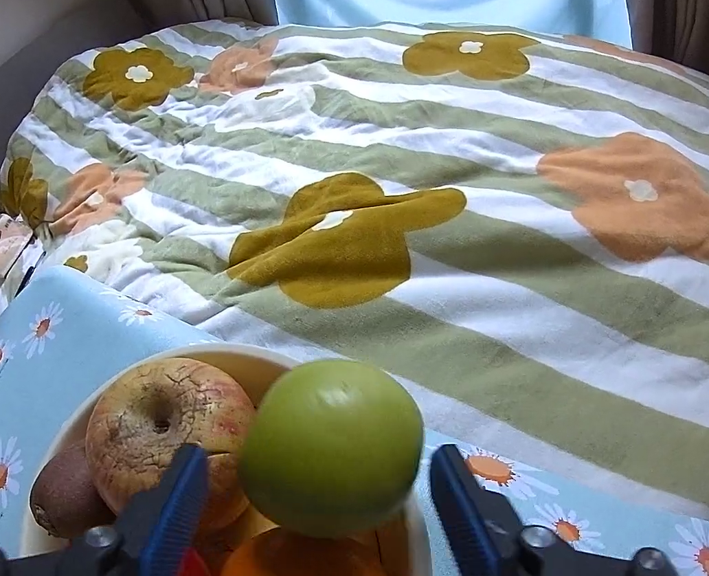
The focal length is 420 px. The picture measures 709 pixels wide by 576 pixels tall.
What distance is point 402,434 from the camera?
0.107 metres

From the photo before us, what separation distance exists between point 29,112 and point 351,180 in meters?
1.008

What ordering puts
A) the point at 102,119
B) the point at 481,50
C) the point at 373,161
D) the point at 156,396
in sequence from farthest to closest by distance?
the point at 102,119, the point at 481,50, the point at 373,161, the point at 156,396

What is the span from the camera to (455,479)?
9.4 cm

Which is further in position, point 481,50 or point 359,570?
point 481,50

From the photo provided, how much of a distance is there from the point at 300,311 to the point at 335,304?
39mm

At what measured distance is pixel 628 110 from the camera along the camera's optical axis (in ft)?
1.844

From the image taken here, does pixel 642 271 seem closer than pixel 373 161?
Yes

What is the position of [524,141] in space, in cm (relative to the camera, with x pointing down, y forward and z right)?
(-22.2, 56.4, 25.3)

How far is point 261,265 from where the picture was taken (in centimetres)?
50.7

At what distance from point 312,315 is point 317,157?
316mm

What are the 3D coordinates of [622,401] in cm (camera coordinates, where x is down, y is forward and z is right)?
(9.5, 32.5, 25.2)

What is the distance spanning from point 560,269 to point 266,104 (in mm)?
653

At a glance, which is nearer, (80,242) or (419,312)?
(419,312)

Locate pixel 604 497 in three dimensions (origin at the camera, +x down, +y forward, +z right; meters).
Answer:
(0.095, 0.159, 0.124)

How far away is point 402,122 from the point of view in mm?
654

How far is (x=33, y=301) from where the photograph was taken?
0.310 m

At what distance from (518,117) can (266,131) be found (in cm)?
44.4

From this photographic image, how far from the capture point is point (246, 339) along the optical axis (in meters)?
0.446

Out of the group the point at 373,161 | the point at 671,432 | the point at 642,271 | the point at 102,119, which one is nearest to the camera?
the point at 671,432

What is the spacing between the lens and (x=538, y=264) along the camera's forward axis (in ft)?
1.386

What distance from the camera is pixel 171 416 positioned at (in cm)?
13.3

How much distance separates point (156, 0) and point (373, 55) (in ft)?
3.203
